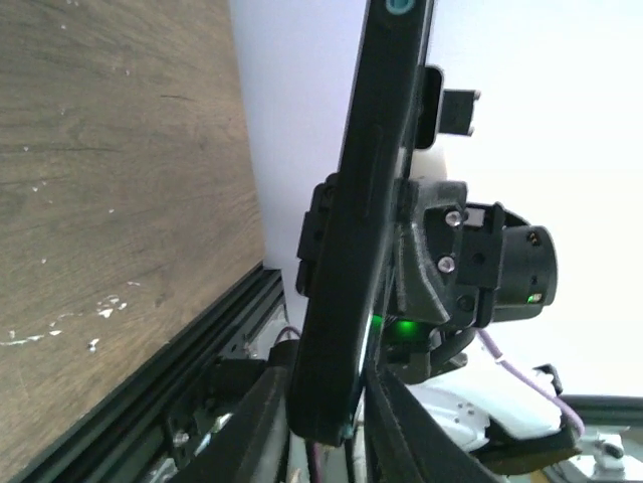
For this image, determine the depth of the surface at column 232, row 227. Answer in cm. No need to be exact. Roughly 58 cm from the viewpoint.
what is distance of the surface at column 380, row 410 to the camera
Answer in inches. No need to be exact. Its depth is about 3 in.
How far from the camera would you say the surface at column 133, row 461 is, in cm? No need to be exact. The surface at column 133, row 461 sits about 34 cm away.
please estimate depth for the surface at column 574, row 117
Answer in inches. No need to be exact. The depth is 24 in.
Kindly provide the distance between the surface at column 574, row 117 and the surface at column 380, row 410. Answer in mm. Roughly 696 mm in a straight line.
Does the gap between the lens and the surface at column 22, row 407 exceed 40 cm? no
